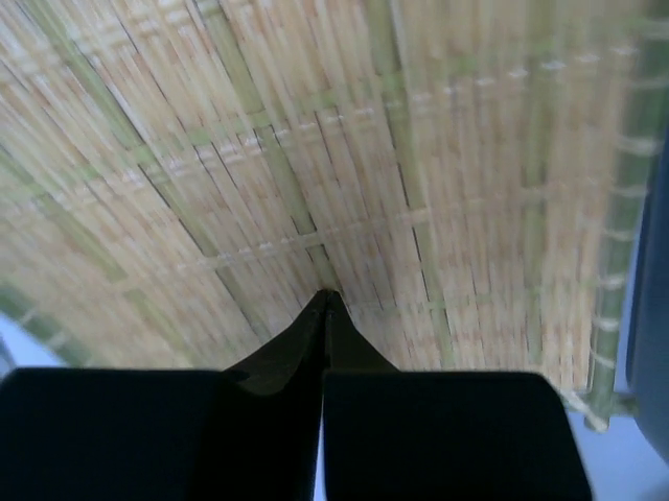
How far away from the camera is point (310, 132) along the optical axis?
124 mm

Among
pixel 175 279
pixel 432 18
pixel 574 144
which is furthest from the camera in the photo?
pixel 175 279

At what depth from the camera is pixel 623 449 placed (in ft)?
0.74

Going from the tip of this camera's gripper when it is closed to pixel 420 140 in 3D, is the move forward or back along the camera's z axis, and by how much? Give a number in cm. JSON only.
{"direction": "back", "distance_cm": 2.3}

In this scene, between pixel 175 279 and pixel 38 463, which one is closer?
pixel 38 463

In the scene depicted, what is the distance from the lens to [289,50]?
0.376ft

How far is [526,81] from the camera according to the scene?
11.9 centimetres

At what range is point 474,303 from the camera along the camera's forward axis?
16.3 centimetres

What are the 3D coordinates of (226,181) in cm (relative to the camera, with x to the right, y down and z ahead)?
(-3.8, -2.2, 13.3)

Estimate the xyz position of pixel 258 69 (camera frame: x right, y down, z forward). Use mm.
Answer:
(-24, -51, 117)

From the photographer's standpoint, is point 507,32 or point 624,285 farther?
point 624,285

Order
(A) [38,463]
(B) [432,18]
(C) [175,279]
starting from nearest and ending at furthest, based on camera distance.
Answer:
(A) [38,463] → (B) [432,18] → (C) [175,279]

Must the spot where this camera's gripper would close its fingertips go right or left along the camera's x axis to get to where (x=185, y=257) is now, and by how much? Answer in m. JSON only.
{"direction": "left", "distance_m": 0.052}

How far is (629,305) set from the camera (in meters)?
0.17

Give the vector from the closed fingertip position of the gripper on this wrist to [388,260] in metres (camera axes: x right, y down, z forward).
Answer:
(0.022, -0.014, -0.001)

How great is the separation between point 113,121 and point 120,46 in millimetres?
23

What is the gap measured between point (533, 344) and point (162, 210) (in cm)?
16.0

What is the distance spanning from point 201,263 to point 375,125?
3.16 inches

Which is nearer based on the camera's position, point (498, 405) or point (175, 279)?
point (498, 405)

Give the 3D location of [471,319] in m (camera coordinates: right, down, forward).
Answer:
(0.052, 0.030, 0.167)

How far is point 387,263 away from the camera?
5.85 inches

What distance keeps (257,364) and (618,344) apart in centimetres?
17.6

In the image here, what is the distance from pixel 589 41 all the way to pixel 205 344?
17.0cm

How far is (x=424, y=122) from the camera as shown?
0.405ft

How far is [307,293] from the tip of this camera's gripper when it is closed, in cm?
1.1

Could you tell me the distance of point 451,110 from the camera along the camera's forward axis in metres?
0.12

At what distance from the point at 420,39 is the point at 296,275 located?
0.09 metres
